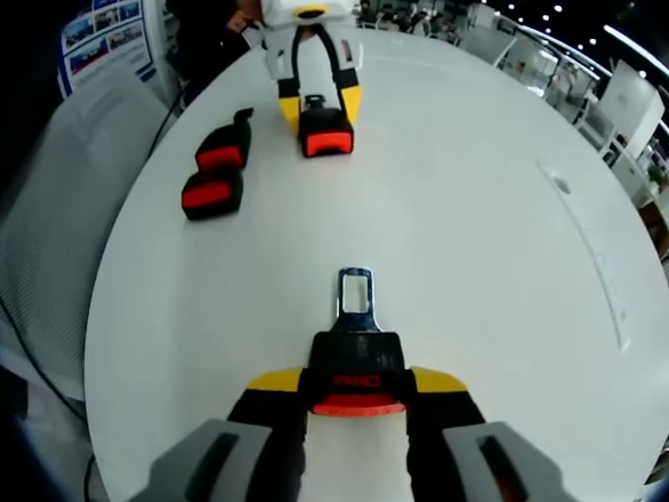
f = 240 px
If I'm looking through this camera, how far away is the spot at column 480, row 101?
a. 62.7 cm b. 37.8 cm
b. 37.8 cm
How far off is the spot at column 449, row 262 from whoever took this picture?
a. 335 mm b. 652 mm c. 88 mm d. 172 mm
d. 172 mm
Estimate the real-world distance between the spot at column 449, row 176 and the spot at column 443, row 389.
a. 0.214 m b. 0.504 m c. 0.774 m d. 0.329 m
a. 0.214 m
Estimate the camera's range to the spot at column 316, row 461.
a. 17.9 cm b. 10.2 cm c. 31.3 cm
b. 10.2 cm
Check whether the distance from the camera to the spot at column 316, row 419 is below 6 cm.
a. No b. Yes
a. No
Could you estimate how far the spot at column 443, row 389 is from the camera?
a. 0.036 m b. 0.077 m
b. 0.077 m
